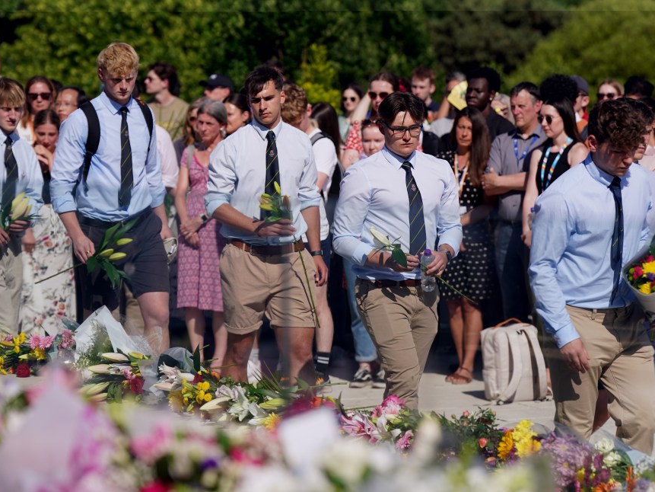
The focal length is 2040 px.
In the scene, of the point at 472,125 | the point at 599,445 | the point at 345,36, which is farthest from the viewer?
the point at 345,36

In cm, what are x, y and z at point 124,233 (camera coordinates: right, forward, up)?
(-115, 1160, 7)

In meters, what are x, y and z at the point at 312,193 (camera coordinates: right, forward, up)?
(-0.09, 12.72, 0.33)

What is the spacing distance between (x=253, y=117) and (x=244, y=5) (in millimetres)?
36186

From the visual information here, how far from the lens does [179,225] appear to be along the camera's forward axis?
13367 millimetres

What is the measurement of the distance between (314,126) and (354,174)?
17.0ft

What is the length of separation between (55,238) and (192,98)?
3752 cm

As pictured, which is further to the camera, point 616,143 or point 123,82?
point 123,82

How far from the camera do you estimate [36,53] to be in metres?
52.1

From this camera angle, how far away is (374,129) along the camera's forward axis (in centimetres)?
1570

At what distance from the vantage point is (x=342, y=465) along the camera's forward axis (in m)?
4.39

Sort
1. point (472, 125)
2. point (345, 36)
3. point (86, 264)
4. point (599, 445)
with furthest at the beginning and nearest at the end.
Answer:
point (345, 36)
point (472, 125)
point (86, 264)
point (599, 445)

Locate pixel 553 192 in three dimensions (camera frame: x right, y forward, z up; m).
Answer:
(1.12, 10.13, 0.27)

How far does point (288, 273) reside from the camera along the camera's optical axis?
11.5 metres

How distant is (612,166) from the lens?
32.8 ft

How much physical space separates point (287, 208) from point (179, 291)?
168cm

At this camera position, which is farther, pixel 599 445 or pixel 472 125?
pixel 472 125

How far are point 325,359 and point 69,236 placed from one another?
2216mm

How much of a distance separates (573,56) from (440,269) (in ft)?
197

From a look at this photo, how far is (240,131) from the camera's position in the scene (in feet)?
41.1

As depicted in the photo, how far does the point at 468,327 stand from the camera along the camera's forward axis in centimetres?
1609

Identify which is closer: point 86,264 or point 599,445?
point 599,445

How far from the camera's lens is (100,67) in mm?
12960
